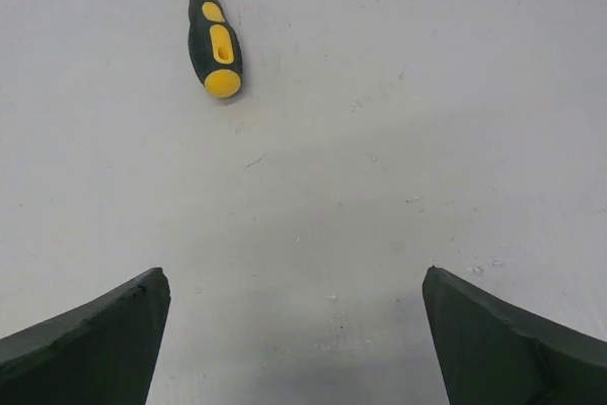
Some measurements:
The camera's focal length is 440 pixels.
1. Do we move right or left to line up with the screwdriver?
left
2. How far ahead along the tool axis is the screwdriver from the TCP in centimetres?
16
